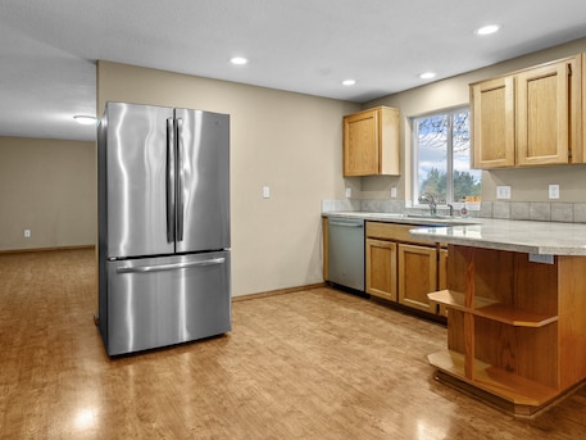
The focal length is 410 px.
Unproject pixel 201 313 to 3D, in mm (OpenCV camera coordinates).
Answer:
(-715, 728, 3179)

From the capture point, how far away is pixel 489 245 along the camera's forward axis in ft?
6.71

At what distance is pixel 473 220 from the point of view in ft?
12.1

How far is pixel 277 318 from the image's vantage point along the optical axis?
12.4ft

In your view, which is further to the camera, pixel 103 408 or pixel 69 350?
pixel 69 350

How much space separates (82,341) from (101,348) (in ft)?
0.84

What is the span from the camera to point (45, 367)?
2711mm

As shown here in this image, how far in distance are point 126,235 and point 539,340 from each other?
2.63m

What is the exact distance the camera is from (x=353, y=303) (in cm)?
432

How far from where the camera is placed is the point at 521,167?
350 centimetres

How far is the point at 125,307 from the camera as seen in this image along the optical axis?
2.86m

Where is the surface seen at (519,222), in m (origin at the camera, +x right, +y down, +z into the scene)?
(1.83, 0.02, 3.38)

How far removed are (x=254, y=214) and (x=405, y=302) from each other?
1789 mm

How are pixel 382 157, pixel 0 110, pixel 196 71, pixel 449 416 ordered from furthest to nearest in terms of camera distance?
pixel 0 110 → pixel 382 157 → pixel 196 71 → pixel 449 416

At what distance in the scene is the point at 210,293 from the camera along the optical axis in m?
3.22

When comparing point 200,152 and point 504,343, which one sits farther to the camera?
point 200,152

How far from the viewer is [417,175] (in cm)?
476

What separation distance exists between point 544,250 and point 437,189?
2740 millimetres

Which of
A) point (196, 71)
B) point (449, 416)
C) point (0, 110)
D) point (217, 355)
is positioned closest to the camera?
point (449, 416)

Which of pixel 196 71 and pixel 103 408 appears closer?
pixel 103 408

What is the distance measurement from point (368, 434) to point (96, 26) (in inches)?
121

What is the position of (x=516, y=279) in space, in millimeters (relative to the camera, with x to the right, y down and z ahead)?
(1264, 333, 2378)

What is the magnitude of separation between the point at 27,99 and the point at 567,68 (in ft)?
18.4
